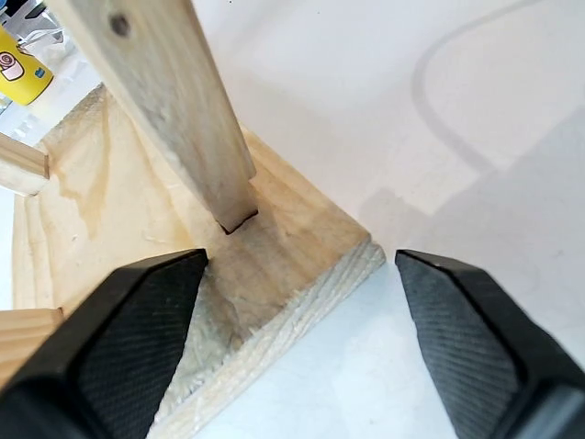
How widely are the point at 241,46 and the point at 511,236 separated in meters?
0.24

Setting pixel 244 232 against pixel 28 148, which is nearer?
pixel 244 232

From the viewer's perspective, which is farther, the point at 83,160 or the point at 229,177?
the point at 83,160

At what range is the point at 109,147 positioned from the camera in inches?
7.14

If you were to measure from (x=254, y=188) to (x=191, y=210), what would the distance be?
0.102 ft

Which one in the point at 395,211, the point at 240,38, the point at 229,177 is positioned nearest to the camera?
the point at 229,177

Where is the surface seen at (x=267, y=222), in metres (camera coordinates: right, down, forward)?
(-0.009, 0.001, 0.103)

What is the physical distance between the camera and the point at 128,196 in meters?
0.15

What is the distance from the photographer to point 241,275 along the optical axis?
0.315 feet

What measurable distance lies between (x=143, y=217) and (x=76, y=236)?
0.05 meters

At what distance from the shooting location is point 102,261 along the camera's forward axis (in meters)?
0.13

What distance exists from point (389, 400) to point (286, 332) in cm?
4.1

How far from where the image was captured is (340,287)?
103 millimetres

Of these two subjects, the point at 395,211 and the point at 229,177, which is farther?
the point at 395,211

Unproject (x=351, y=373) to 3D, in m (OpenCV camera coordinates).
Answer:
(0.021, 0.055, 0.096)

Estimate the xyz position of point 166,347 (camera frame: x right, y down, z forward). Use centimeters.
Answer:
(-3.4, 3.5, 7.4)

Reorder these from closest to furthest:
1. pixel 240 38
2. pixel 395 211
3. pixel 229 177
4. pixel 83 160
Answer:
pixel 229 177 → pixel 395 211 → pixel 83 160 → pixel 240 38

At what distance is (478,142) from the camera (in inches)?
4.82

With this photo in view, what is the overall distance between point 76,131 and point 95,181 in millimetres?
75

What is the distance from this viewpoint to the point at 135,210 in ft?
0.46

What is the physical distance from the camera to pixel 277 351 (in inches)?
4.11

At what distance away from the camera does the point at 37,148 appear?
229mm
